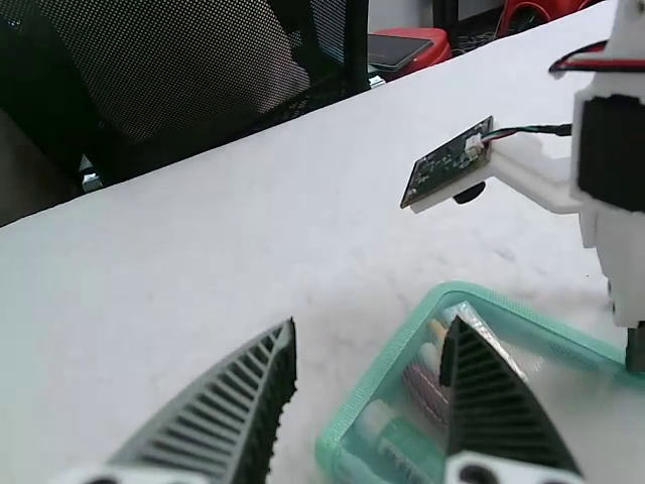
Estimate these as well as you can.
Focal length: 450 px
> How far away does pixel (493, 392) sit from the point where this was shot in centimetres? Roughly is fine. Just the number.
10
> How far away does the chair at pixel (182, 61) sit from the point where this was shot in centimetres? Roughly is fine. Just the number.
57
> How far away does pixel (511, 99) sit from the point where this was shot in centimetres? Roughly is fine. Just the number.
38
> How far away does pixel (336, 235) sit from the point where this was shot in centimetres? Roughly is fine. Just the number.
32
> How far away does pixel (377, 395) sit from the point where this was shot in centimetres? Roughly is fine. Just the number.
22
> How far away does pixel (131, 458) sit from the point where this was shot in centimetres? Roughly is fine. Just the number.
8
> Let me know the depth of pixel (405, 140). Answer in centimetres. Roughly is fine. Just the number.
38
